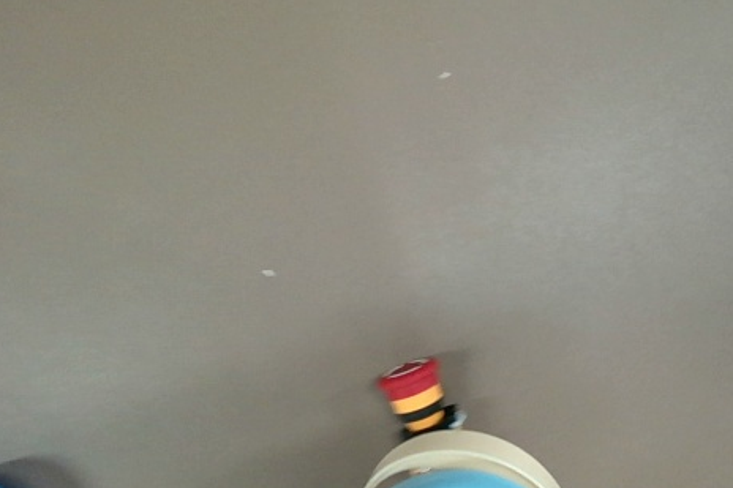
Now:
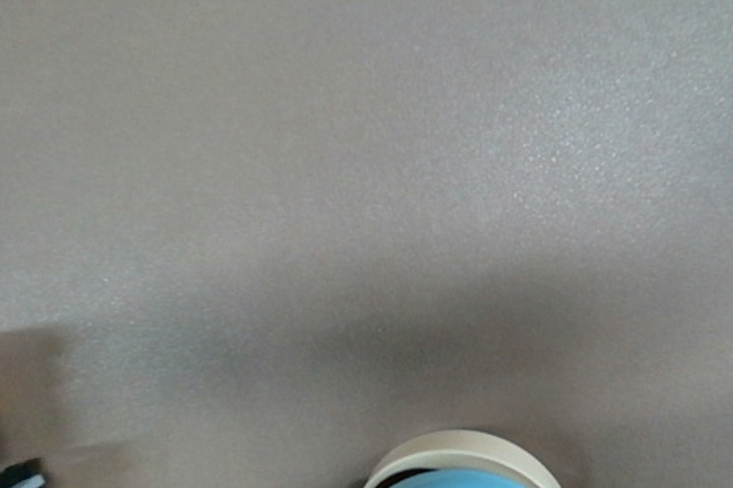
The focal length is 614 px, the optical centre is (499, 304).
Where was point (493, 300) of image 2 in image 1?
[639, 339]
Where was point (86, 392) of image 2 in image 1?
[476, 377]
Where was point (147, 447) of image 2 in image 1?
[499, 399]
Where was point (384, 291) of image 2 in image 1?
[598, 336]
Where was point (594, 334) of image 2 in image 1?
[677, 352]
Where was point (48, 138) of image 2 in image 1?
[470, 276]
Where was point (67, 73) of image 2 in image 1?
[479, 252]
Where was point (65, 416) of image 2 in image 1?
[466, 386]
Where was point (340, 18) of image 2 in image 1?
[585, 234]
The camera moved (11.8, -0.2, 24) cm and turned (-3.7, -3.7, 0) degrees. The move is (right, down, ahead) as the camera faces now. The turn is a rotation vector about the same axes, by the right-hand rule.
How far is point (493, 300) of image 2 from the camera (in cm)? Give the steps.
Match in image 1: (639, 339)
Lens distortion: small
With the camera's turn undone = (639, 339) rotated by (3.7, 3.7, 0) degrees = (681, 300)
Shift in x = 681 - 493 = 188 px
Pixels from centre = 681 - 499 = 182 px
Depth = (focal length · move right - pixels from centre · move ahead) / shift = (614 · 11.8 - 182 · 24) / 188 = (7245.2 - 4368) / 188 = 2877.2 / 188 = 15.3 cm
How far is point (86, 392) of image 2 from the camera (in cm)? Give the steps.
Match in image 1: (476, 377)
Lens distortion: small
With the camera's turn undone = (476, 377) rotated by (3.7, 3.7, 0) degrees = (516, 337)
Shift in x = 516 - 86 = 430 px
Pixels from centre = 516 - 499 = 17 px
Depth = (focal length · move right - pixels from centre · move ahead) / shift = (614 · 11.8 - 17 · 24) / 430 = (7245.2 - 408) / 430 = 6837.2 / 430 = 15.9 cm
